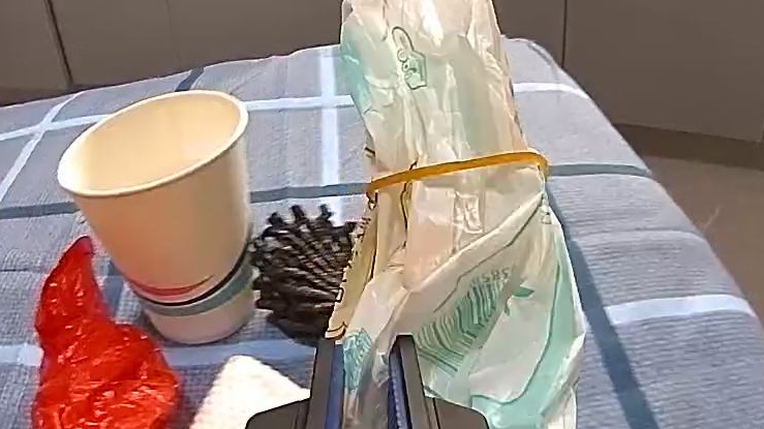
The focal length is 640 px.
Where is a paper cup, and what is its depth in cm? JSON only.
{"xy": [161, 190], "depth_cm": 20.4}
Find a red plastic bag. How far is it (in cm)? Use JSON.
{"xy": [104, 400], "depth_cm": 18.6}
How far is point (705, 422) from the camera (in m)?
0.196
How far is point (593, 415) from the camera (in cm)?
20.7
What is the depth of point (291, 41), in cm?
131.3
